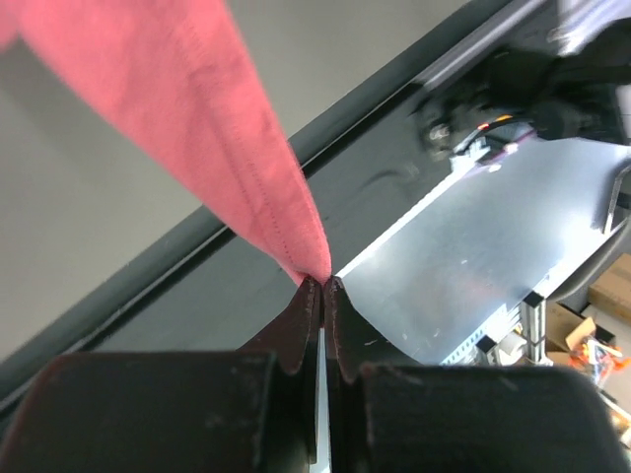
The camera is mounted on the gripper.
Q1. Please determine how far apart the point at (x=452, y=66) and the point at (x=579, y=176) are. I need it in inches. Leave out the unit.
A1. 14.8

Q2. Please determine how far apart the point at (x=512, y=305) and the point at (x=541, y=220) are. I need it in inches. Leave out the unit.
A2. 7.2

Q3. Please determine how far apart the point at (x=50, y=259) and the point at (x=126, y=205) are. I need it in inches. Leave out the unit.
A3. 2.4

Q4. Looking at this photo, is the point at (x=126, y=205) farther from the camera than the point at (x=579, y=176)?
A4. No

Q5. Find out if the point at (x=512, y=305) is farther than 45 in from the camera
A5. No

